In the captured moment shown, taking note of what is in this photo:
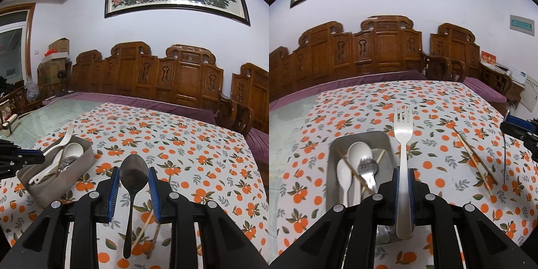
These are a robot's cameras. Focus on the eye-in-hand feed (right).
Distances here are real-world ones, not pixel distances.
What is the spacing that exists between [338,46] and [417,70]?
2.801 ft

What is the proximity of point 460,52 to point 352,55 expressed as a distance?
118.9cm

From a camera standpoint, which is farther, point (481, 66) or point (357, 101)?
point (481, 66)

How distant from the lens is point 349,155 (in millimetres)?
231

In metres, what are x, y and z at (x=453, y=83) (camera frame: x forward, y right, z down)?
(0.685, 0.299, -0.310)

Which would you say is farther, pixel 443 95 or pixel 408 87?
pixel 408 87

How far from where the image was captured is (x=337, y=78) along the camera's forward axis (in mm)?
1060

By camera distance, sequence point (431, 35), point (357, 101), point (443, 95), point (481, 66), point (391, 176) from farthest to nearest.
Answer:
point (481, 66) > point (431, 35) > point (443, 95) > point (357, 101) > point (391, 176)

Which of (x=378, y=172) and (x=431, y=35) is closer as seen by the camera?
(x=378, y=172)

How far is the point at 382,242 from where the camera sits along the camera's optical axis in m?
0.145

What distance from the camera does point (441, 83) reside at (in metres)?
0.653

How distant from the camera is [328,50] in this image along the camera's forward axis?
0.898m

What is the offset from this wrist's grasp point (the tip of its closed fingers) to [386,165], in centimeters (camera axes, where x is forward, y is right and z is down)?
(12.9, -3.6, 2.3)

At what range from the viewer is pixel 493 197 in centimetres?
19.9

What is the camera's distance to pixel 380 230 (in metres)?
0.160

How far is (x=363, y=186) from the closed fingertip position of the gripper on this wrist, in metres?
0.120

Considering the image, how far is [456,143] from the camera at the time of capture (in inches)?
12.51

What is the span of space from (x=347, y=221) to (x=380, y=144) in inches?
8.65

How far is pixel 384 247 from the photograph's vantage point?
0.139 metres

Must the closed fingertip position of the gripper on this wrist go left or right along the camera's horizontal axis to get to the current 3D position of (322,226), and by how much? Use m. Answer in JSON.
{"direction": "left", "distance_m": 0.045}

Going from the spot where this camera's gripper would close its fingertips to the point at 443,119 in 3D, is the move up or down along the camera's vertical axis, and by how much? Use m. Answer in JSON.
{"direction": "up", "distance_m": 0.090}

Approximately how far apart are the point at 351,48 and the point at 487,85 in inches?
57.49

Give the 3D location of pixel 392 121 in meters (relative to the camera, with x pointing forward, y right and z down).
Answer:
(0.373, -0.032, -0.038)

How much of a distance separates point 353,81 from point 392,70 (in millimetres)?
408

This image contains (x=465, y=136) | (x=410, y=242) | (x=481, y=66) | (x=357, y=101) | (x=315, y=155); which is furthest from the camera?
(x=481, y=66)

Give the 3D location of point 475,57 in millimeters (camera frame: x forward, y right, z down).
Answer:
(1205, 899, -983)

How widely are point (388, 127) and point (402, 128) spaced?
184mm
